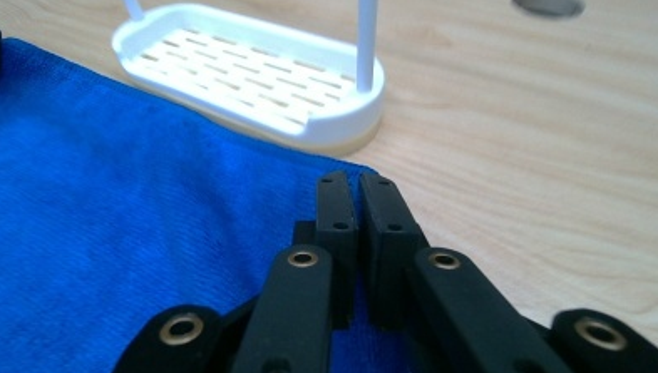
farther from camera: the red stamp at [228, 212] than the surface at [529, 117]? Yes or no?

I can't answer that: there isn't a red stamp in the photo.

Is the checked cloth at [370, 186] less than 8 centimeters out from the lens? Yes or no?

I can't find the checked cloth in this picture.

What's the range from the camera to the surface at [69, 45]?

25.5 centimeters.

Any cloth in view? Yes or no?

Yes.

